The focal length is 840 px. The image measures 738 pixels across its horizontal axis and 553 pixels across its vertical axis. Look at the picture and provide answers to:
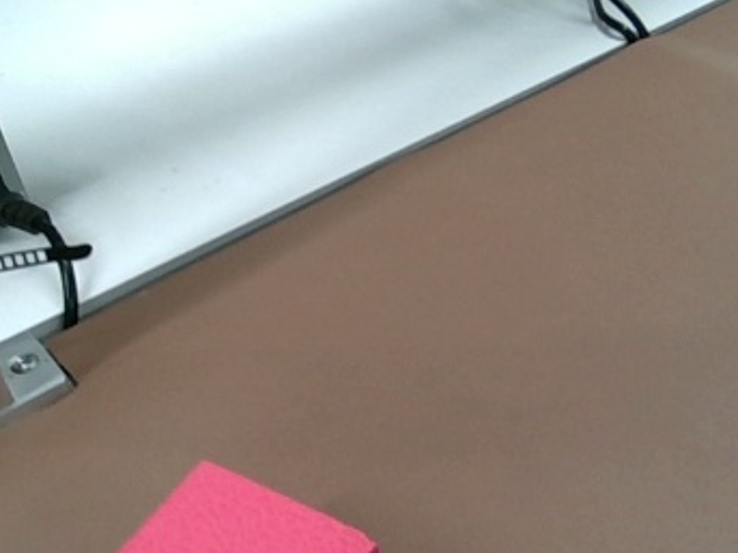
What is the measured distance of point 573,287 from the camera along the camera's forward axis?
381 millimetres

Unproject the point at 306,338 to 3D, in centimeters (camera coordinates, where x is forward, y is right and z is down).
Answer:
(36.5, -2.7, 2.8)

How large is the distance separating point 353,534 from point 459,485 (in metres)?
0.09

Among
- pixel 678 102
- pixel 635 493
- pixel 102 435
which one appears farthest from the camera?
pixel 678 102

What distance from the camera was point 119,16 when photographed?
0.69 m

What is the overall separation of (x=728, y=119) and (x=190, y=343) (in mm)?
335

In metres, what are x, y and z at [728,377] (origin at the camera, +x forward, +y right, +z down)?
(0.331, 0.145, 0.041)

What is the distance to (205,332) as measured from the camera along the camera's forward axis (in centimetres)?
37.3

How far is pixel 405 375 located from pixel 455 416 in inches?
1.21

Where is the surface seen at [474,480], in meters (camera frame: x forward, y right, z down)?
(0.298, 0.038, 0.075)

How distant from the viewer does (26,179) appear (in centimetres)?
49.9

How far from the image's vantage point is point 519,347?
1.156 feet

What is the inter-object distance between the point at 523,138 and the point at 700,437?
230mm

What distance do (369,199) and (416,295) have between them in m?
0.08

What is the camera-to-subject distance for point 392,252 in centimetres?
40.9

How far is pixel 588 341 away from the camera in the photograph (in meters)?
0.35

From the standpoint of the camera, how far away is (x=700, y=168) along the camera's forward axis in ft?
1.48

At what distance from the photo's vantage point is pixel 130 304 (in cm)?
39.1

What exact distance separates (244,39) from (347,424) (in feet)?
1.30

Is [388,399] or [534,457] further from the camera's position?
[388,399]

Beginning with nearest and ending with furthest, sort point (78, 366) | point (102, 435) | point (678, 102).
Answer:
point (102, 435) → point (78, 366) → point (678, 102)

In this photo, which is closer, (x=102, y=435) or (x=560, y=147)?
(x=102, y=435)

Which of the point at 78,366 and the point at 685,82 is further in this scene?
the point at 685,82
